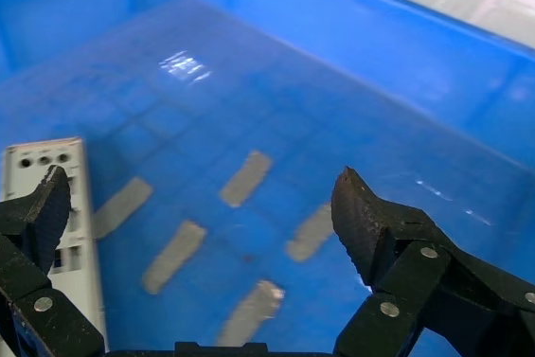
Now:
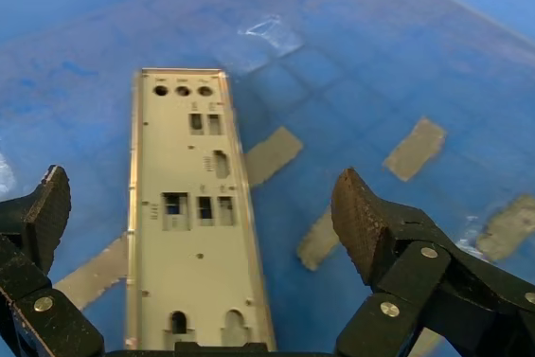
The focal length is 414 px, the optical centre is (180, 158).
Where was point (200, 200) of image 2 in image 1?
[56, 252]
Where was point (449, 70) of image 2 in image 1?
[278, 106]
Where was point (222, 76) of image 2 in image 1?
[79, 142]
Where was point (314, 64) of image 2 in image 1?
[166, 117]
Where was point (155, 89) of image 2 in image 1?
[21, 162]
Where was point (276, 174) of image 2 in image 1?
[129, 218]
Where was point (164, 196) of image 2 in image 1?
hidden
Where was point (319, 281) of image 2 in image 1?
[159, 302]
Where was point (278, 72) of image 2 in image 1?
[135, 129]
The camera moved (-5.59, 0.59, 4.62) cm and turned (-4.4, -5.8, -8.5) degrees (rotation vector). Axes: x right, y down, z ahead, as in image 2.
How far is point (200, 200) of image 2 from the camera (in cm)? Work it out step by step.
Same point in image 1: (56, 252)
Lens distortion: small
With the camera's turn undone = (56, 252) rotated by (4.4, 5.8, 8.5) degrees = (92, 202)
Shift in x = 92 - 200 = -108 px
Pixels from centre = 92 - 180 = -88 px
Depth = (focal length × move right - pixels from centre × move ahead) / shift = (414 × (-5.59) - (-88) × 4.62) / (-108) = (-2314.26 - (-406.56)) / (-108) = -1907.7 / (-108) = 17.7 cm
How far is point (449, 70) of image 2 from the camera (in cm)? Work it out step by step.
Same point in image 1: (278, 106)
Lens distortion: small
With the camera's turn undone = (278, 106) rotated by (4.4, 5.8, 8.5) degrees = (334, 90)
Shift in x = 334 - 449 = -115 px
Pixels from centre = 334 - 180 = 154 px
Depth = (focal length × move right - pixels from centre × move ahead) / shift = (414 × (-5.59) - 154 × 4.62) / (-115) = (-2314.26 - 711.48) / (-115) = -3025.74 / (-115) = 26.3 cm
